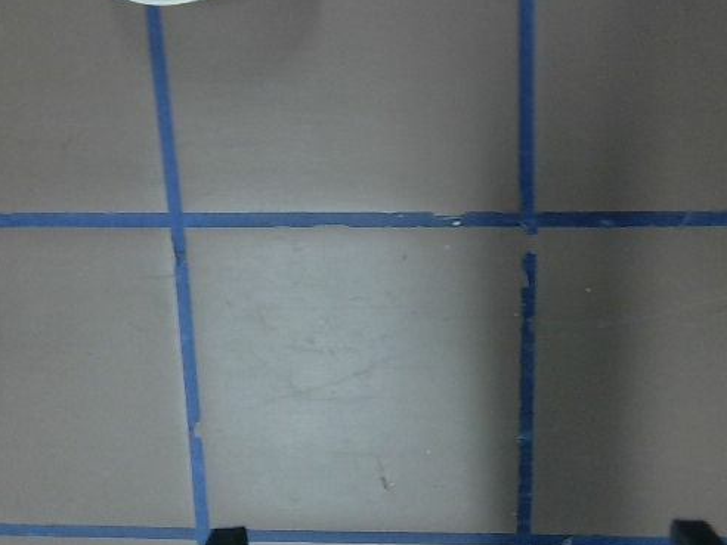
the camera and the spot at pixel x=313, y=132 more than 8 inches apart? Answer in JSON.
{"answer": true}
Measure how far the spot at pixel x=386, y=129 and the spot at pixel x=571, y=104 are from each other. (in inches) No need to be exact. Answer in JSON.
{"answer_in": 5}
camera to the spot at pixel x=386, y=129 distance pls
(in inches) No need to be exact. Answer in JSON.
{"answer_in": 18}
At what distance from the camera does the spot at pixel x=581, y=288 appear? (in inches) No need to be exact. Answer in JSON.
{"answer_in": 18}
